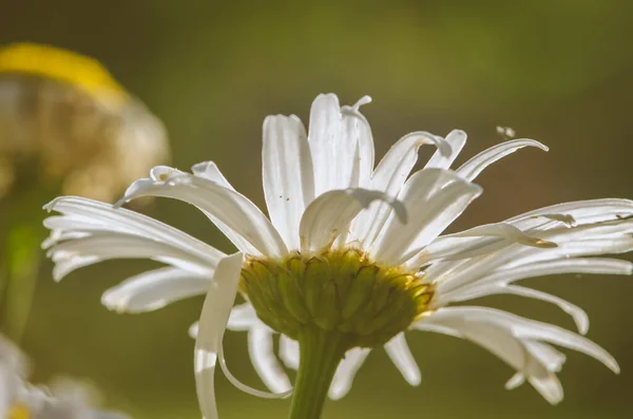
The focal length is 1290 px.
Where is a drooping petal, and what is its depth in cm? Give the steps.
Location: (529, 329)
Opposite edges: (438, 310), (615, 361)
Size in pixels = √((615 − 438)² + (361 − 310)²) = 184 px
Physical size ≈ 1.6 cm
Depth = focal length × physical size / size in pixels = 1290 × 1.6 / 184 = 11.2 cm
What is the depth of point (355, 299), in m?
0.10
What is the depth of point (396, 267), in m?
0.10
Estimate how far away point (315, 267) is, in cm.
10.1
